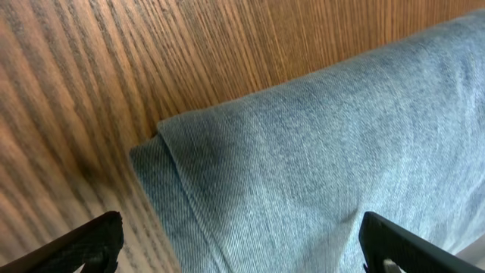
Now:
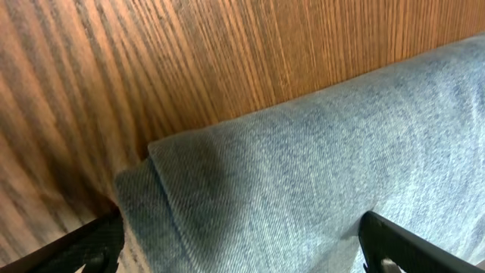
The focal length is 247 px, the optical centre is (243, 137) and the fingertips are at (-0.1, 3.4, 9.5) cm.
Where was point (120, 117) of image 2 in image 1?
[130, 100]
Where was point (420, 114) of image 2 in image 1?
[404, 89]
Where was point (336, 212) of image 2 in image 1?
[331, 181]
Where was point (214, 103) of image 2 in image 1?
[214, 86]
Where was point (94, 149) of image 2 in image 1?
[108, 131]
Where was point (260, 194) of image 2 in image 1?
[258, 162]
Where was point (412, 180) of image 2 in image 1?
[404, 152]
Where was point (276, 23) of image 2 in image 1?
[269, 11]
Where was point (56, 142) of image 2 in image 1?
[75, 125]
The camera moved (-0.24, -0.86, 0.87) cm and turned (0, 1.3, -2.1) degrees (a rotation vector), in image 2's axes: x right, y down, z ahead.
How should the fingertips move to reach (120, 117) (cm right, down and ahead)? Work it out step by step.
Match in image 1: (130, 100)
Lens distortion: small
Without the rotation = (130, 100) rotated by (0, -1.3, 2.1) degrees = (125, 95)
Disparity in y = 95 - 117 = -22 px
Pixels from centre = 95 - 137 = -42 px
Depth = (focal length · move down - pixels from centre · move ahead) / disparity = (247 · (-0.86) - (-42) · 0.87) / (-22) = (-212.42 - (-36.54)) / (-22) = -175.88 / (-22) = 8.0 cm
Right of the camera = (x - centre x) · depth / focal length = (120 - 243) · 8.0 / 247 = -4.0 cm
Down from the camera = (y - centre y) · depth / focal length = (117 - 137) · 8.0 / 247 = -0.6 cm
Offset = (right, down, depth) - fingertips = (-4.0, -0.6, 8.0) - (-0.1, 3.4, 9.5) = (-3.9, -4.0, -1.5) cm
Between the fingers? no
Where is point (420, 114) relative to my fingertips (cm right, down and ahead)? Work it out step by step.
Match in image 1: (404, 89)
Lens distortion: small
Without the rotation = (404, 89) rotated by (0, -1.3, 2.1) degrees = (398, 95)
Disparity in x = 398 - 420 = -22 px
Pixels from centre = 398 - 243 = 155 px
Depth = (focal length · move right - pixels from centre · move ahead) / disparity = (247 · (-0.24) - 155 · 0.87) / (-22) = (-59.28 - 134.85) / (-22) = -194.13 / (-22) = 8.8 cm
Right of the camera = (x - centre x) · depth / focal length = (420 - 243) · 8.8 / 247 = 6.3 cm
Down from the camera = (y - centre y) · depth / focal length = (114 - 137) · 8.8 / 247 = -0.8 cm
Offset = (right, down, depth) - fingertips = (6.3, -0.8, 8.8) - (-0.1, 3.4, 9.5) = (6.4, -4.2, -0.7) cm
Between the fingers? no
